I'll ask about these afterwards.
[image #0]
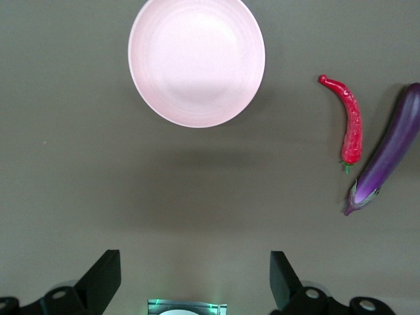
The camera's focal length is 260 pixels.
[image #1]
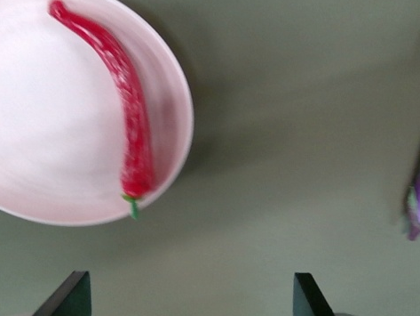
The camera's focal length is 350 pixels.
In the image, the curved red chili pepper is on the left.
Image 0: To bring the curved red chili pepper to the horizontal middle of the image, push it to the left.
